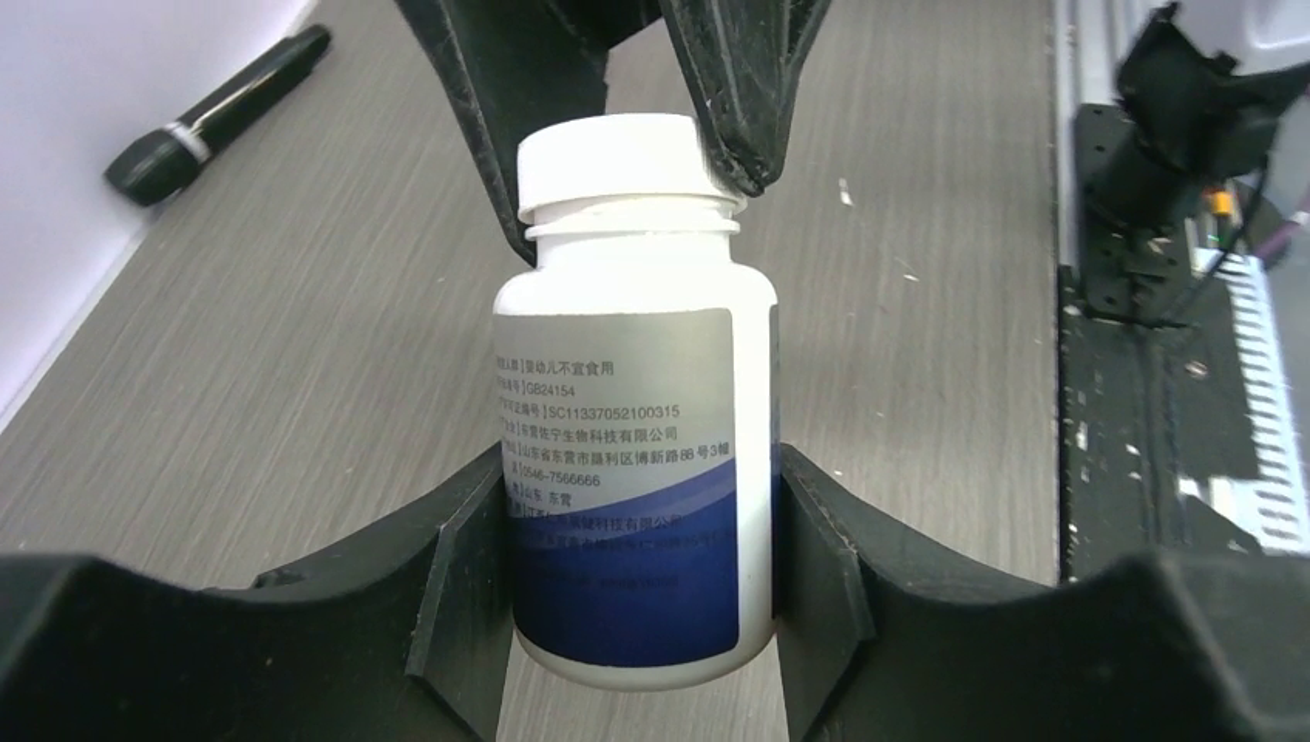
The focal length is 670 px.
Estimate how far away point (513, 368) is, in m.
0.107
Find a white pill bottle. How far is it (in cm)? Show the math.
Location: (638, 317)
Opposite edges: (633, 114), (639, 690)
Span in the image = sqrt((639 - 633)**2 + (690 - 114)**2) = 576 px
Actual span ~ 8.8 cm
Distance from the camera = focal length * actual span / span in the image = 670 * 8.8 / 576 = 10.2 cm
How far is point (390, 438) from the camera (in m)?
0.448
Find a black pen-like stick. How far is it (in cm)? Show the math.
Location: (161, 161)
Opposite edges: (120, 191), (326, 49)
Span in the image = sqrt((326 - 120)**2 + (191 - 49)**2) = 250 px
Actual span ~ 22.0 cm
Distance from the camera = focal length * actual span / span in the image = 670 * 22.0 / 250 = 59.0 cm
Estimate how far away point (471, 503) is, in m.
0.104
